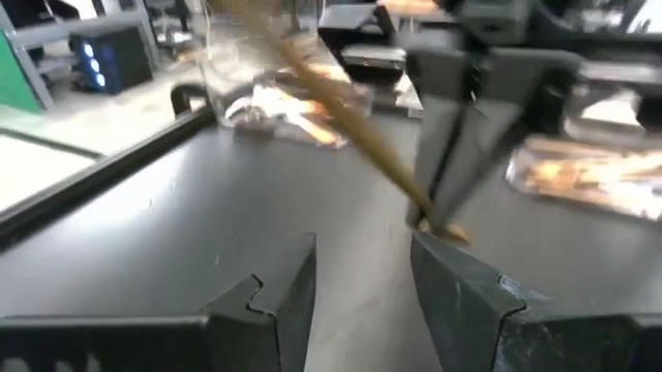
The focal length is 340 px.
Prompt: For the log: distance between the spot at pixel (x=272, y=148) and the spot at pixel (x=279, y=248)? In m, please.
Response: around 0.196 meters

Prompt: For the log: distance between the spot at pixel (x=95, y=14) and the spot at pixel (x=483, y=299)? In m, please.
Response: around 3.906 meters

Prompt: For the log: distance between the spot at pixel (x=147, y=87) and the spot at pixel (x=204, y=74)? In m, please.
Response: around 3.048 meters

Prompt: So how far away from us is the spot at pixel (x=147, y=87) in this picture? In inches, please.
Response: around 119.9 inches

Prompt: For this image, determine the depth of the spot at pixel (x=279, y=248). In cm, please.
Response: around 31.7 centimeters

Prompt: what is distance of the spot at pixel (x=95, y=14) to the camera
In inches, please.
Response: around 115.4 inches

